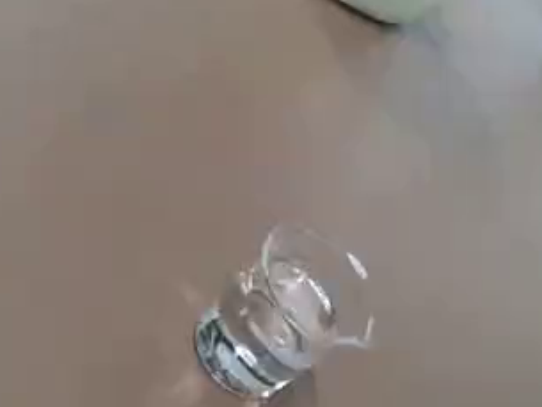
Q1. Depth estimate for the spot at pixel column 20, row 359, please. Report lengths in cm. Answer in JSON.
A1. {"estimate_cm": 23.1}

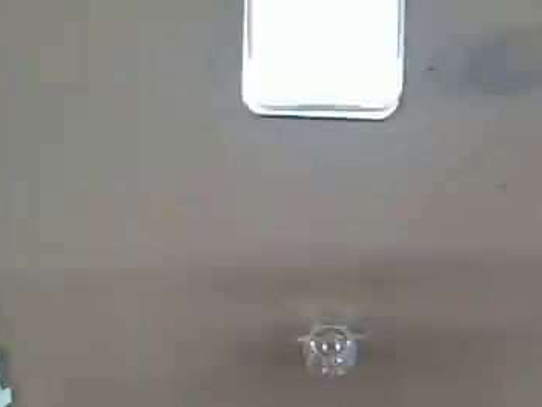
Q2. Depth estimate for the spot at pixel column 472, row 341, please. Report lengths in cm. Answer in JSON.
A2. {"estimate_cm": 59.7}

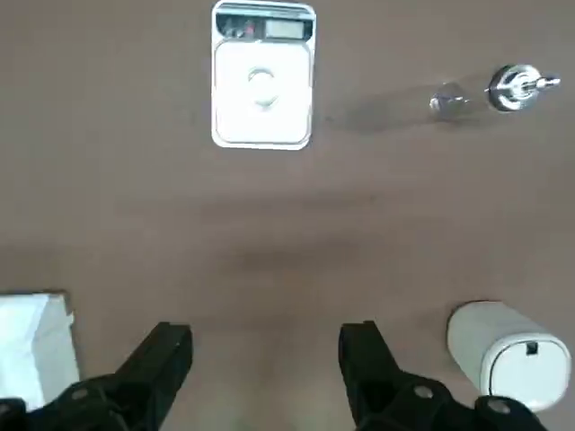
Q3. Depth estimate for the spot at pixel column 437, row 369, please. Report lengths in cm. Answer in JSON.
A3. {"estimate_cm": 66.9}

